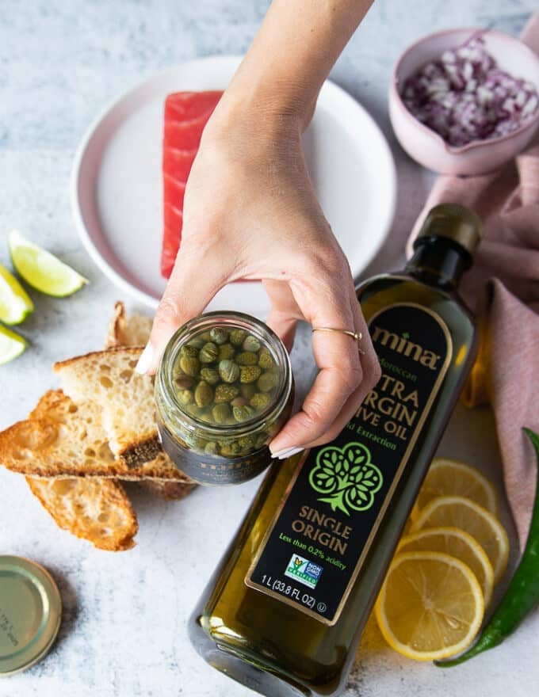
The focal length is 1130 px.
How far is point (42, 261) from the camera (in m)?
0.73
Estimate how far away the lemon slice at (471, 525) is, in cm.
68.1
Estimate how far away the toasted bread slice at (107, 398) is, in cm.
66.8
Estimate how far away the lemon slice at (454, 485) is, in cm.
69.4
